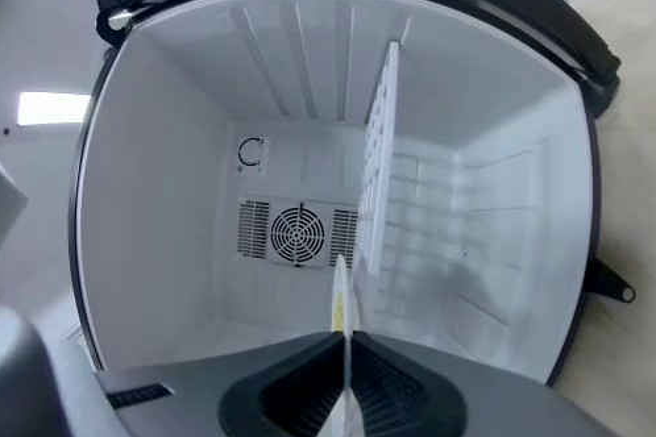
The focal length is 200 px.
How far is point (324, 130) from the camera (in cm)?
28.0
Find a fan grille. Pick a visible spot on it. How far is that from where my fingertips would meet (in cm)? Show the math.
Where the fingertips would meet: at (341, 332), depth ~ 10.7 cm
Fan grille: at (295, 233), depth ~ 28.1 cm
Ahead = object depth - fingertip depth = 28.1 - 10.7 = 17.4 cm
Right of the fingertips ~ -7.7 cm
Down from the fingertips ~ -6.0 cm
Distance = sqrt(ahead**2 + right**2 + down**2) = sqrt(17.4**2 + (-7.7)**2 + (-6.0)**2) = 20.0 cm
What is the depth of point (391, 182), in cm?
29.7
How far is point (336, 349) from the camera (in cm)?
9.6
